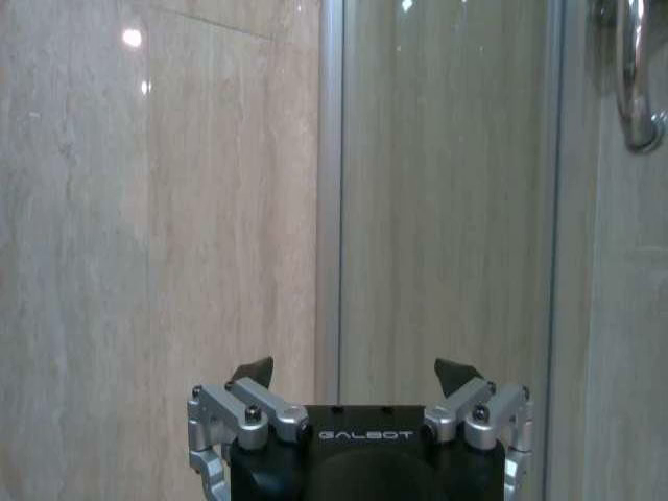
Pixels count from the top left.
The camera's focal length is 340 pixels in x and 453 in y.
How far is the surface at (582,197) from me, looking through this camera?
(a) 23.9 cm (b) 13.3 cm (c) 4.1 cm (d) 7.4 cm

(a) 23.9 cm

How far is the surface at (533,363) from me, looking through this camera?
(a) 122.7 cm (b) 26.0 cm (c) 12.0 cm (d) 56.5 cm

(b) 26.0 cm

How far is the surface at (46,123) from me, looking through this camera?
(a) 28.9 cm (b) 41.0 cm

(b) 41.0 cm

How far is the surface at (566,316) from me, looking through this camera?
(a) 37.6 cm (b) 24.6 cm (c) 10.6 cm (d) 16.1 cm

(b) 24.6 cm

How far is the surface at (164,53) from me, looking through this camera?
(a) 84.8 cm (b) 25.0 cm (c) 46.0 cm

(c) 46.0 cm

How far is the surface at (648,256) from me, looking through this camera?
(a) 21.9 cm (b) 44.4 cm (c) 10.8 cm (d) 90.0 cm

(a) 21.9 cm

